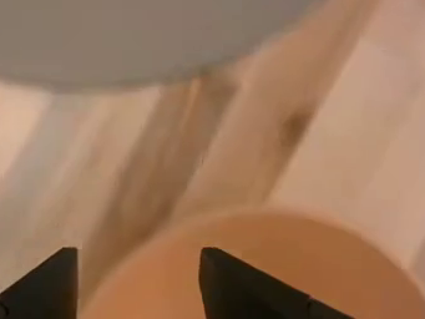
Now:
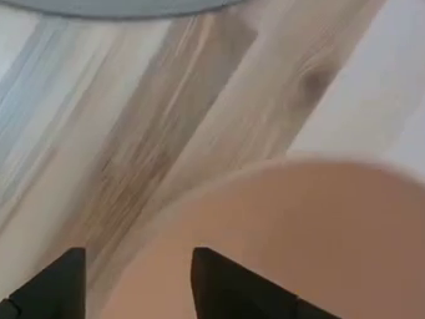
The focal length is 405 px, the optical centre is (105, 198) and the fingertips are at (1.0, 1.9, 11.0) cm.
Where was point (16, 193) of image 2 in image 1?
[42, 239]
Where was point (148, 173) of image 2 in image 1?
[155, 214]
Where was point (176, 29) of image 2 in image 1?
[168, 91]
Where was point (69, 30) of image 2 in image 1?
[76, 102]
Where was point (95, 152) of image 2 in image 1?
[105, 200]
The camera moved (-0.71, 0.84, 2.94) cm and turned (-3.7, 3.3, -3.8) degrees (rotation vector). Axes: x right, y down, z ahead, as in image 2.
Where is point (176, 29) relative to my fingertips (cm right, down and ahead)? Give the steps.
In image 1: (168, 91)
Lens distortion: small
With the camera's turn undone = (168, 91) rotated by (3.7, -3.3, 3.8) degrees = (153, 67)
Shift in y = 67 − 29 = 38 px
Pixels from centre = 67 − 198 = -131 px
Depth = (focal length × move down − pixels from centre × move ahead) / shift = (405 × 0.84 − (-131) × 2.94) / 38 = (340.2 − (-385.14)) / 38 = 725.34 / 38 = 19.1 cm
Right of the camera = (x − centre x) × depth / focal length = (176 − 105) × 19.1 / 405 = 3.3 cm
Down from the camera = (y − centre y) × depth / focal length = (29 − 198) × 19.1 / 405 = -8.0 cm
From the fingertips = (right, down, depth) − fingertips = (3.3, -8.0, 19.1) − (1.0, 1.9, 11.0) = (2.3, -9.9, 8.1) cm
Between the fingers? no
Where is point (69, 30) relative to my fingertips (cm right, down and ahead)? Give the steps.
In image 1: (76, 102)
Lens distortion: small
With the camera's turn undone = (76, 102) rotated by (3.7, -3.3, 3.8) degrees = (59, 71)
Shift in y = 71 − 30 = 41 px
Pixels from centre = 71 − 198 = -127 px
Depth = (focal length × move down − pixels from centre × move ahead) / shift = (405 × 0.84 − (-127) × 2.94) / 41 = (340.2 − (-373.38)) / 41 = 713.58 / 41 = 17.4 cm
Right of the camera = (x − centre x) × depth / focal length = (69 − 105) × 17.4 / 405 = -1.5 cm
Down from the camera = (y − centre y) × depth / focal length = (30 − 198) × 17.4 / 405 = -7.2 cm
From the fingertips = (right, down, depth) − fingertips = (-1.5, -7.2, 17.4) − (1.0, 1.9, 11.0) = (-2.5, -9.1, 6.4) cm
Between the fingers? no
